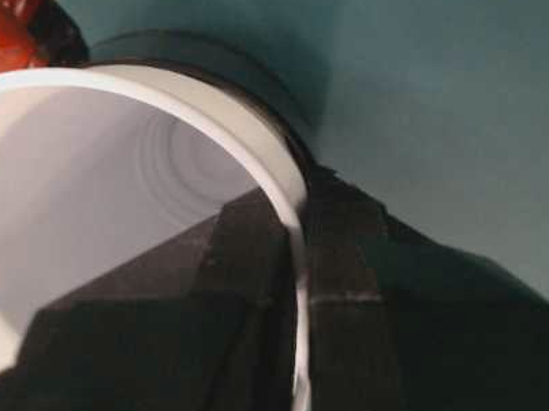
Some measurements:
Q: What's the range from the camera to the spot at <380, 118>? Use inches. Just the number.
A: 8.6
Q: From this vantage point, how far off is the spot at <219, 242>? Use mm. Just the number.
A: 93
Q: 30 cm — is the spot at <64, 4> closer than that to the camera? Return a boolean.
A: true
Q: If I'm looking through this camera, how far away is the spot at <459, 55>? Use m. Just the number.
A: 0.211
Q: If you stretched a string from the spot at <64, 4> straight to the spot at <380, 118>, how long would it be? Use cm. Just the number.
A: 8.5
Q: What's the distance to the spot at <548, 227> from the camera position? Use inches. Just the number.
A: 8.9
